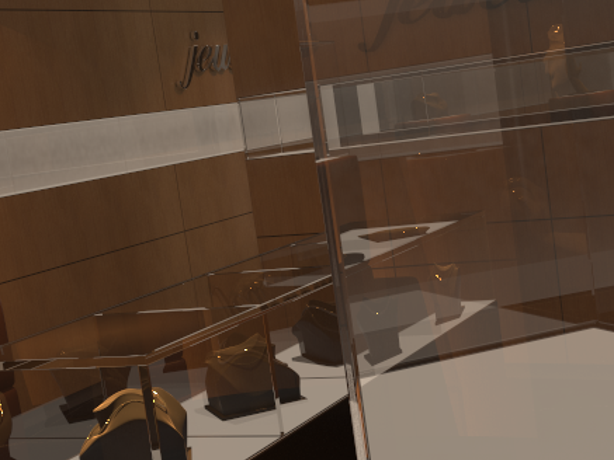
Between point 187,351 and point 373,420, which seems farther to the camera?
point 187,351

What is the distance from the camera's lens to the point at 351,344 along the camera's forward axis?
0.64m

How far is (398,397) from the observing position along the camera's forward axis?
23.5 inches

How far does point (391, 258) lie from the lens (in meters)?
0.58

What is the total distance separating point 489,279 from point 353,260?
0.15 metres

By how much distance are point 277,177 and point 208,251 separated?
189 cm

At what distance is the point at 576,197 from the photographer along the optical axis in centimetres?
42

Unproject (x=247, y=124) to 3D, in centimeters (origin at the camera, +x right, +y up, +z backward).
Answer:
(-38, 69, -813)

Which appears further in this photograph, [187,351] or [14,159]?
[14,159]

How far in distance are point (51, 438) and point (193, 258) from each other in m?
6.57

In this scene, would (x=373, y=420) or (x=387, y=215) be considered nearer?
(x=387, y=215)

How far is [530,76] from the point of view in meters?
0.43

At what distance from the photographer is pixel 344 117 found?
60 cm

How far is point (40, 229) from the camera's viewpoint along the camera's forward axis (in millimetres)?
7975

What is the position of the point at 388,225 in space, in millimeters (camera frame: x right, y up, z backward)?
(37, 2, -572)

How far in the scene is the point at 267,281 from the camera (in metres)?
3.82

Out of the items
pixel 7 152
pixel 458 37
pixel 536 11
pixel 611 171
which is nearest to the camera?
pixel 611 171

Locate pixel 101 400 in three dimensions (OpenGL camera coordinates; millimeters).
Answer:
(-484, -403, -2925)

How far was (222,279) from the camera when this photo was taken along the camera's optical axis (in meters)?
4.01

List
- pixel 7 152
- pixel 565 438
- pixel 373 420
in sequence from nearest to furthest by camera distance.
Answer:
pixel 565 438, pixel 373 420, pixel 7 152

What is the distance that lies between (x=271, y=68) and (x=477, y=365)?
751 cm

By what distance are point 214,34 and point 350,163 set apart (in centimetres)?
969

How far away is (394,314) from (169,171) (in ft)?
29.1
